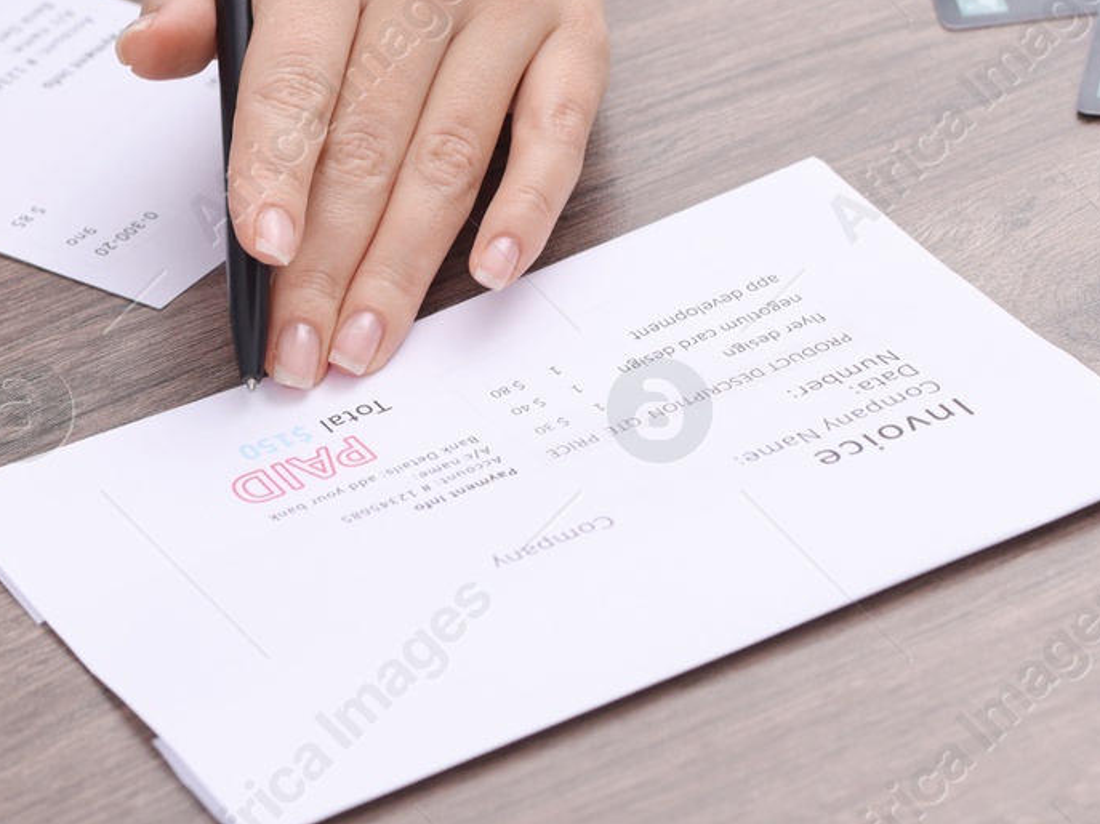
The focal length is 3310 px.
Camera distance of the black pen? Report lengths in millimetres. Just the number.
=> 655
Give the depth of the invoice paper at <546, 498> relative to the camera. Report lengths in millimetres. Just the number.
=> 586
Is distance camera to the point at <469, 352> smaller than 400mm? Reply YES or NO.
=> NO
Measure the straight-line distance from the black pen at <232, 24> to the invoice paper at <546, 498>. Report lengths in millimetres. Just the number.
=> 124
